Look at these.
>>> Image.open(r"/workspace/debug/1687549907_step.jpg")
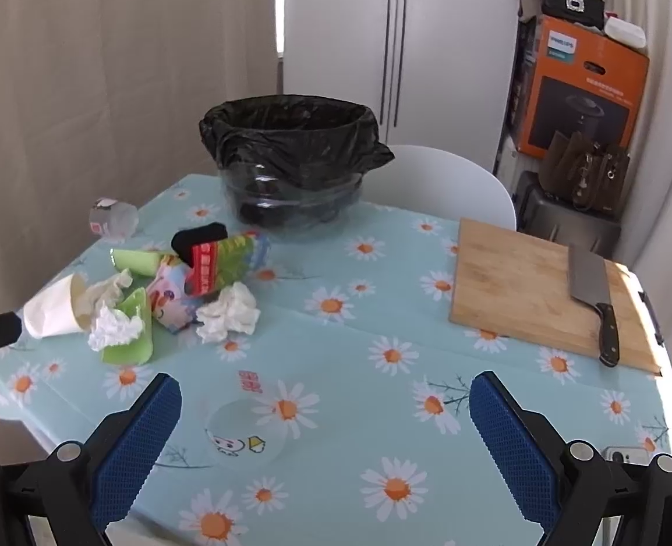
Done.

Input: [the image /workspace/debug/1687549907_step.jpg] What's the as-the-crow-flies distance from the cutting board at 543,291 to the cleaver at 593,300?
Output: ~3.5 inches
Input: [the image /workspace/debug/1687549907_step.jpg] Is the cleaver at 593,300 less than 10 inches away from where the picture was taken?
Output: Nope
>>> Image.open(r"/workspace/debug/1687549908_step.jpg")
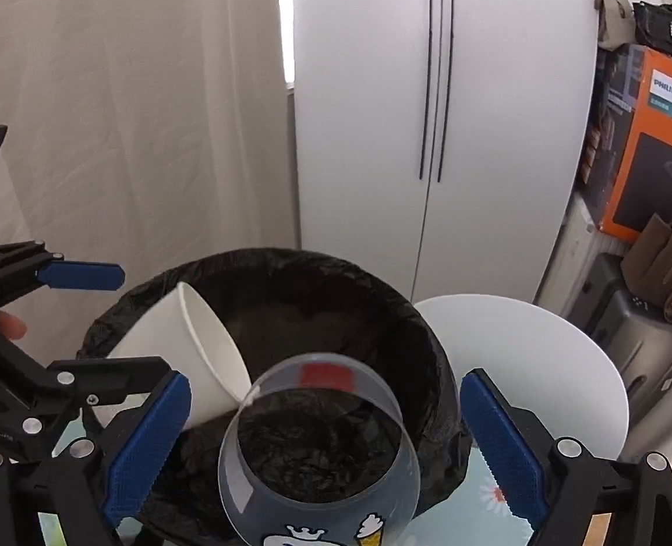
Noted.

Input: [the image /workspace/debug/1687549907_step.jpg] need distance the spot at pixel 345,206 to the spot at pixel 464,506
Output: ~17.4 inches
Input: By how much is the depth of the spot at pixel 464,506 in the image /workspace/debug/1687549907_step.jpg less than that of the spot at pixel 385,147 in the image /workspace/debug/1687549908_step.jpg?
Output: 35.5 inches
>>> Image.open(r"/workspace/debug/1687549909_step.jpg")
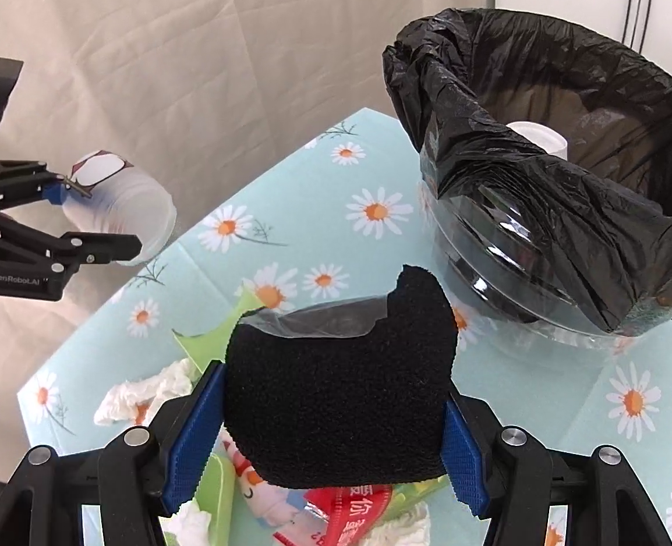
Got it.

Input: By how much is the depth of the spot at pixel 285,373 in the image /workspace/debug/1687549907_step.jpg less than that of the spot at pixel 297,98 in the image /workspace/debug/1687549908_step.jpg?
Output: 31.0 inches
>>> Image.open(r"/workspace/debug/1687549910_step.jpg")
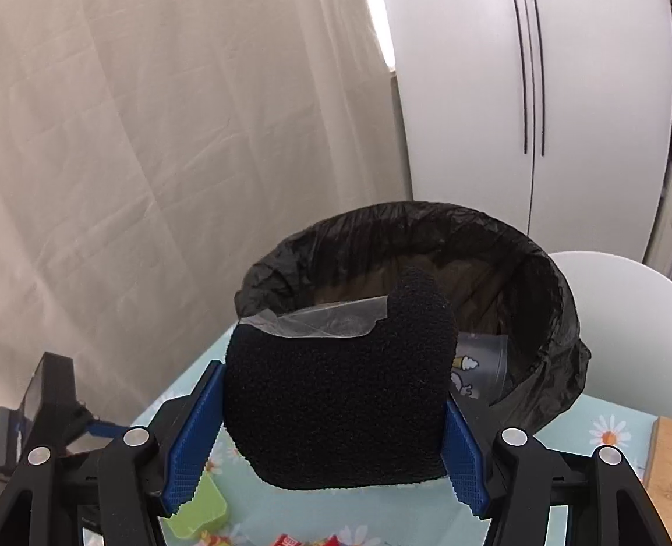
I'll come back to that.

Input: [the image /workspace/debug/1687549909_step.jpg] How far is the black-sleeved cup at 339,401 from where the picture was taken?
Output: ~3.8 inches
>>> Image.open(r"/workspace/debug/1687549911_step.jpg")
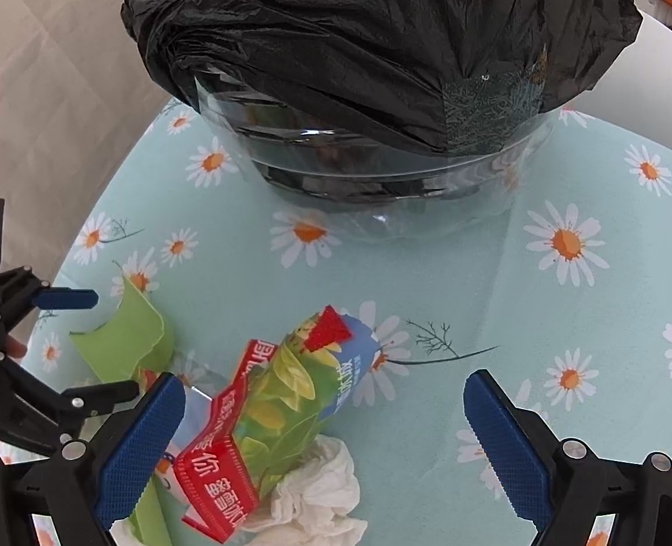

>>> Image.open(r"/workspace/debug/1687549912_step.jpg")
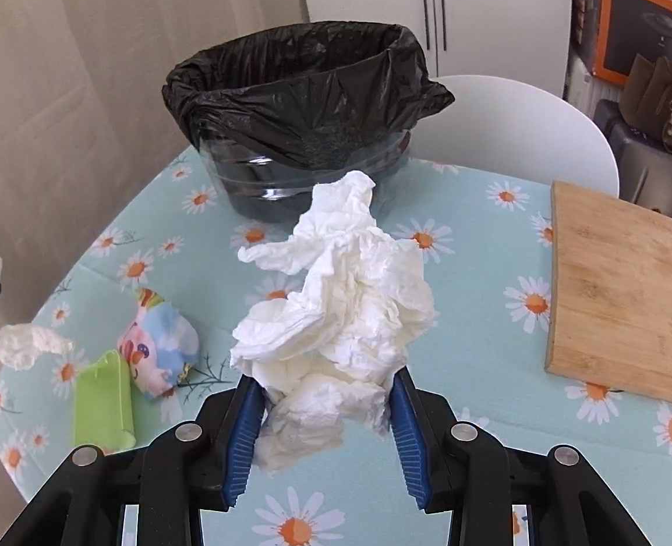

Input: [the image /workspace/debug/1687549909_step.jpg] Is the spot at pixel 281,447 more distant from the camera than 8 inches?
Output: Nope
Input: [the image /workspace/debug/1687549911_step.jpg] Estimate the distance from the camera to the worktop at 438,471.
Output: ~6.8 inches
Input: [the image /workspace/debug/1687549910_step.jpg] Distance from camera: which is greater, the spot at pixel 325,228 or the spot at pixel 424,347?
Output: The spot at pixel 325,228
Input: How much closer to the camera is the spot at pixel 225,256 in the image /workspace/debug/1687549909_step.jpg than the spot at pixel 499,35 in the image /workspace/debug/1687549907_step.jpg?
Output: 29.0 inches
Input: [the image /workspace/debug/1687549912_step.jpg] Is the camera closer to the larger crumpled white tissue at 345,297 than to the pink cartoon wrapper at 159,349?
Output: Yep
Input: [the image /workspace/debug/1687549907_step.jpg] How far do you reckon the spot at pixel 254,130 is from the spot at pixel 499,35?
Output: ~49.6 inches
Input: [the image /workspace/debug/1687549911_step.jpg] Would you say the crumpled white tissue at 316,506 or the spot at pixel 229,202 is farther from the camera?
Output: The spot at pixel 229,202
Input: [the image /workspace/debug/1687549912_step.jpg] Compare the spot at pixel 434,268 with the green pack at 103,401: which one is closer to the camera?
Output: The green pack at 103,401
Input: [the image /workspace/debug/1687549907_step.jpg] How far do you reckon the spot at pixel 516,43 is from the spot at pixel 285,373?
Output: ~57.9 inches
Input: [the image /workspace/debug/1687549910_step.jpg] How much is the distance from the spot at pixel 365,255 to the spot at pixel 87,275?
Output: ~18.3 inches
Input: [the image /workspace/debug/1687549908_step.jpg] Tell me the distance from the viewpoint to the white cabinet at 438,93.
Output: ~38.7 inches
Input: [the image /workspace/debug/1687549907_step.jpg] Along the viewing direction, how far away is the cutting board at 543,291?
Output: ~18.1 inches
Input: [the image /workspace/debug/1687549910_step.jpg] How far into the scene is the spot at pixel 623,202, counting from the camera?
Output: ~36.0 inches
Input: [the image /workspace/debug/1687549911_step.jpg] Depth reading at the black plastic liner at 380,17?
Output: ~3.1 inches
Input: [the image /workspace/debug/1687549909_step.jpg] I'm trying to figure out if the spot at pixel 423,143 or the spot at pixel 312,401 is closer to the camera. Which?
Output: The spot at pixel 312,401
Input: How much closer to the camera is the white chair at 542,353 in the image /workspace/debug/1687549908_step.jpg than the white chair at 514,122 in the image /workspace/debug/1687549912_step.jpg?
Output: 2.8 inches
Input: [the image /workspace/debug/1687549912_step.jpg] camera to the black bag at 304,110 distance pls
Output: ~9.7 inches
